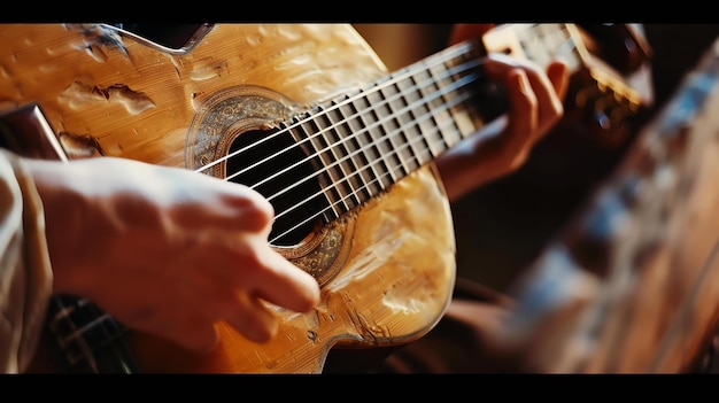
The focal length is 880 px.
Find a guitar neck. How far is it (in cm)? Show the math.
Pixel: (418, 111)
Opposite edges: (322, 167), (572, 26)
Apparent size = √((572 − 322)² + (167 − 26)²) = 287 px
Physical size ≈ 27.2 cm
Distance from the camera = focal length × physical size ÷ apparent size = 880 × 27.2 ÷ 287 = 83.4 cm
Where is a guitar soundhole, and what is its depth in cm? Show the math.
Pixel: (279, 181)
Opposite edges: (247, 132), (311, 232)
Apparent size = √((311 − 247)² + (232 − 132)²) = 119 px
Physical size ≈ 9.9 cm
Distance from the camera = focal length × physical size ÷ apparent size = 880 × 9.9 ÷ 119 = 73.2 cm
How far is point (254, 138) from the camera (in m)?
0.742
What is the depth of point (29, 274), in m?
0.591
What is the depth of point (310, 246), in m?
0.741
